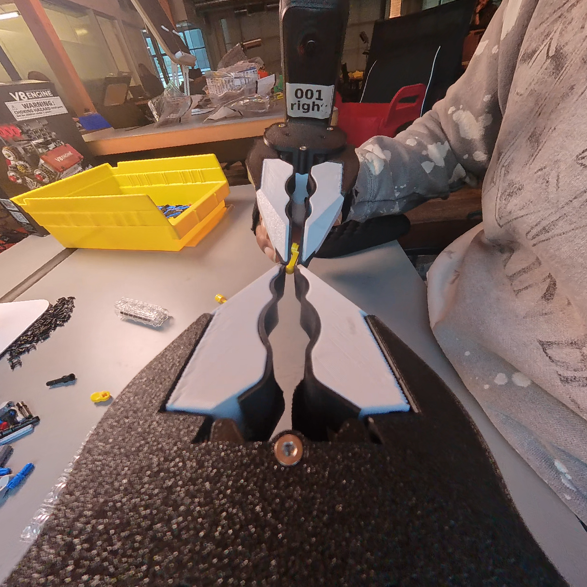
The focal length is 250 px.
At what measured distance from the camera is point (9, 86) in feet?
1.478

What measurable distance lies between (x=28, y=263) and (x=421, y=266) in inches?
27.05

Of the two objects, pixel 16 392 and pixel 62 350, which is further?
pixel 62 350

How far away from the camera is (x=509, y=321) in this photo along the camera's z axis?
16.4 centimetres

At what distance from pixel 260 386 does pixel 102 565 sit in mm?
41

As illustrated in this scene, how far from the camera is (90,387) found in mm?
241

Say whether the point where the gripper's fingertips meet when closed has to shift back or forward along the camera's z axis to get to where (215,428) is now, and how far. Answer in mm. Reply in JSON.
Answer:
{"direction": "back", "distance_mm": 93}

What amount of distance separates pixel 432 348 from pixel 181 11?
24.420 feet

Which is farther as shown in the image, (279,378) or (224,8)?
(224,8)

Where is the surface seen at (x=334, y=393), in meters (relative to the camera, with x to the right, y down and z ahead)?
(0.011, 0.027, 0.068)

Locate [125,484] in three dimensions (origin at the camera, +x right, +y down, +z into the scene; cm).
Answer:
(-3.3, 3.8, 4.9)

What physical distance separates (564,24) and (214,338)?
0.277m

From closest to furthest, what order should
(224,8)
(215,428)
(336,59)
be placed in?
(215,428)
(336,59)
(224,8)

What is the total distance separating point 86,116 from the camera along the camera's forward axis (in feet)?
5.791

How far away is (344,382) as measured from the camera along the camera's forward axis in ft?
0.233

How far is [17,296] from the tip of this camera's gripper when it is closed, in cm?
47.5

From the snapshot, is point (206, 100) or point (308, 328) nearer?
point (308, 328)

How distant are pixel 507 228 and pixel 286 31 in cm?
20.8

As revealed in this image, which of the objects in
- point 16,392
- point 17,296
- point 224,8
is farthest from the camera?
point 224,8

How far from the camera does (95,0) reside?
3.832 m

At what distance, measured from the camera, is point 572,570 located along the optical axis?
0.126m

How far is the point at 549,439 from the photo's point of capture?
14.3 centimetres

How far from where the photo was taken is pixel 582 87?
0.137 m

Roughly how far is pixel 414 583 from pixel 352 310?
73mm

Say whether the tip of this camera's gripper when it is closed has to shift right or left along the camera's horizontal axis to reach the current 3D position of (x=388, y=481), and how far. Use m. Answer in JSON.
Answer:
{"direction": "right", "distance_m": 0.018}

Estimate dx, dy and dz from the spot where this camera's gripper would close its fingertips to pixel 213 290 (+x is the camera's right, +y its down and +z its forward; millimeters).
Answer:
(-109, 10, 184)

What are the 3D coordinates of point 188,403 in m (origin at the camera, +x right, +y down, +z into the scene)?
(-0.028, 0.029, 0.065)
